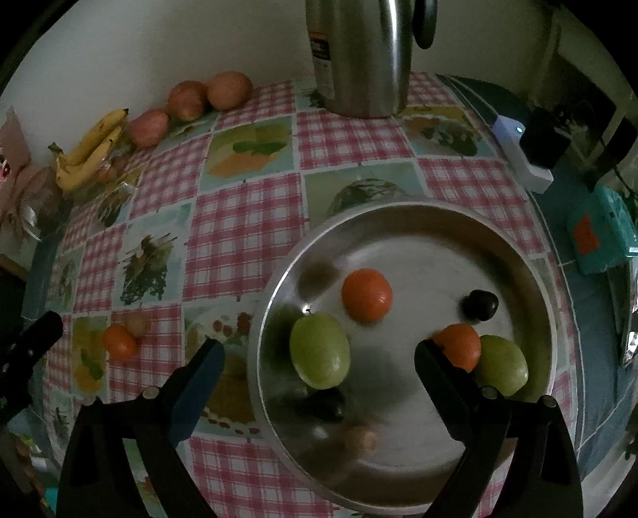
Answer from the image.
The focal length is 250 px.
If paper is unrolled rightward across the image from beyond both, which of the dark round fruit at (479, 305) or the green fruit at (319, 348) vanishes under it second? Format: JSON
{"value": "the dark round fruit"}
Does dragging the dark round fruit at (479, 305) rightward take it away from the middle of the image? Format: JSON
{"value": "yes"}
Hit the steel bowl at (435, 250) sideways toward the farthest side edge of the frame. Which way is that, right or left? Format: JSON
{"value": "left"}
